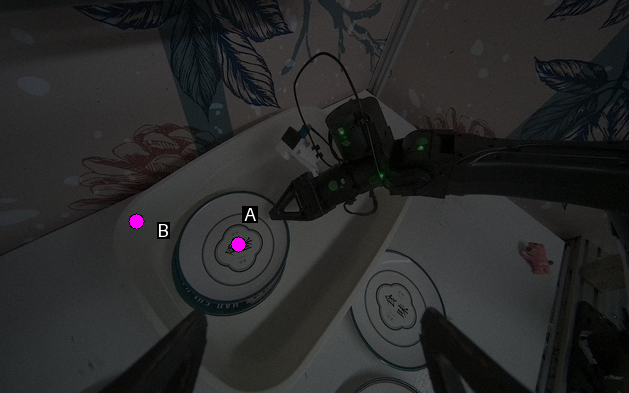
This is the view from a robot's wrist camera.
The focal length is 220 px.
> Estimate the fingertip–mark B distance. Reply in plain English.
It measures 342 mm.
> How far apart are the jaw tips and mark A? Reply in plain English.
324 mm.
